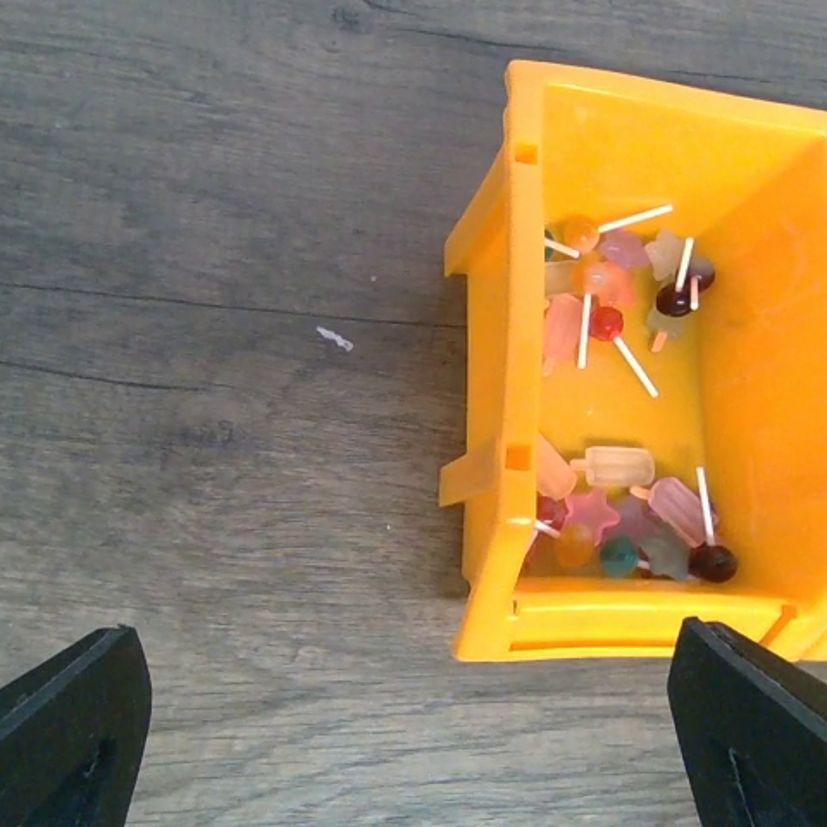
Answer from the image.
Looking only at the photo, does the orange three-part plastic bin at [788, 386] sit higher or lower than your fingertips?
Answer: The orange three-part plastic bin at [788, 386] is higher in the photo.
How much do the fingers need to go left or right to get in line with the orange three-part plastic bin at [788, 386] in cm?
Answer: 13.0 cm right, more or less.
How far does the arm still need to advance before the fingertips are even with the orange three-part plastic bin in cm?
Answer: Approx. 14.1 cm.
